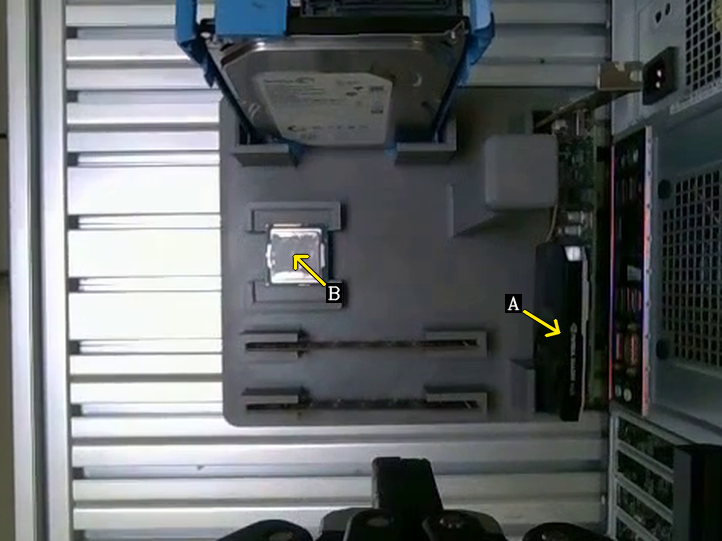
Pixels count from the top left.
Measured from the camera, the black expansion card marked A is 310 mm away.
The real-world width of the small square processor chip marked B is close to 35 mm.
